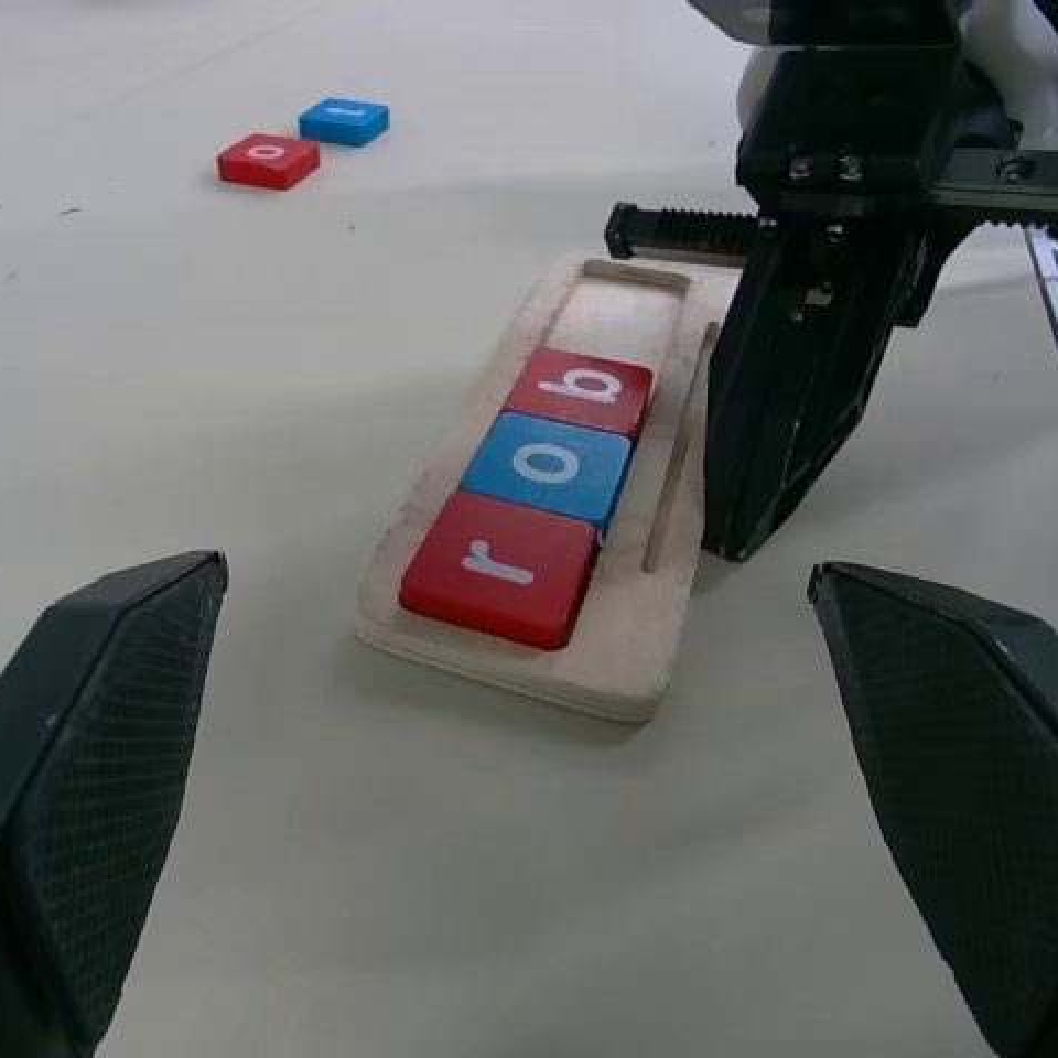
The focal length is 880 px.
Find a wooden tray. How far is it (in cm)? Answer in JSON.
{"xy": [653, 318], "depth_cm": 27.6}
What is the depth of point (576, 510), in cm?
19.4
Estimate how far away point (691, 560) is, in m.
0.19
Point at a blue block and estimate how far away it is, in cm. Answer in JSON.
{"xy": [560, 468], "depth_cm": 20.5}
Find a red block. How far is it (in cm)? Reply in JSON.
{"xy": [501, 567], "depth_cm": 18.2}
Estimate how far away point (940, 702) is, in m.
0.08
